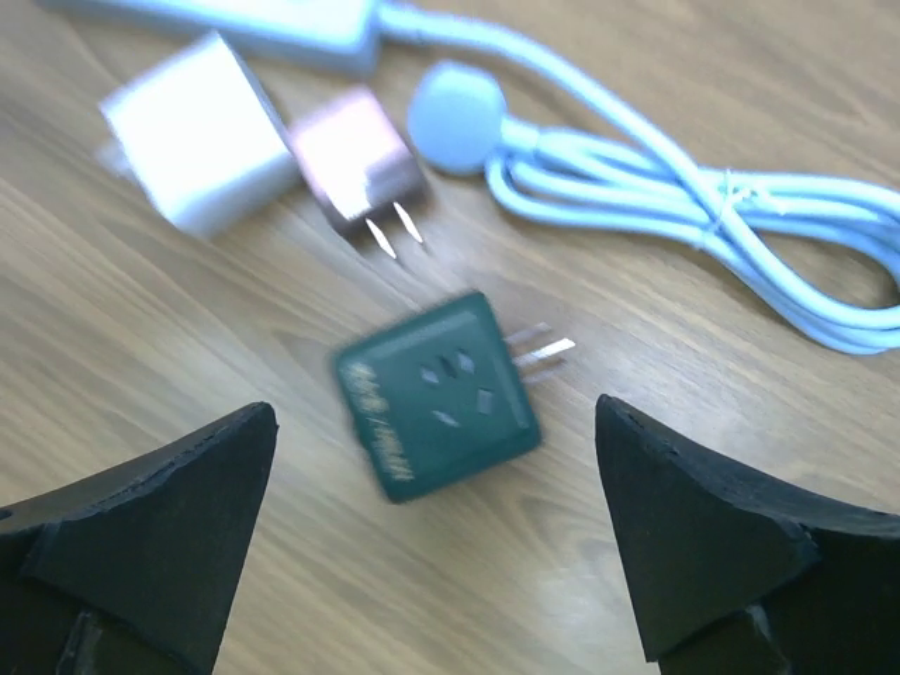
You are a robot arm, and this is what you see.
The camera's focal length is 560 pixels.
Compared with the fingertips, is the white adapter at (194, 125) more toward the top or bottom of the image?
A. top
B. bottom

A

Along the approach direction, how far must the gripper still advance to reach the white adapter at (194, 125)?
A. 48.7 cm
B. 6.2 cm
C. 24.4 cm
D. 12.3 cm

D

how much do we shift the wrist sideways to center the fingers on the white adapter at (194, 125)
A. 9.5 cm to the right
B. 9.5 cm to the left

B

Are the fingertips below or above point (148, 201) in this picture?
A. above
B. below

B

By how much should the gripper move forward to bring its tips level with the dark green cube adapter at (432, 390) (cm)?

2.1 cm

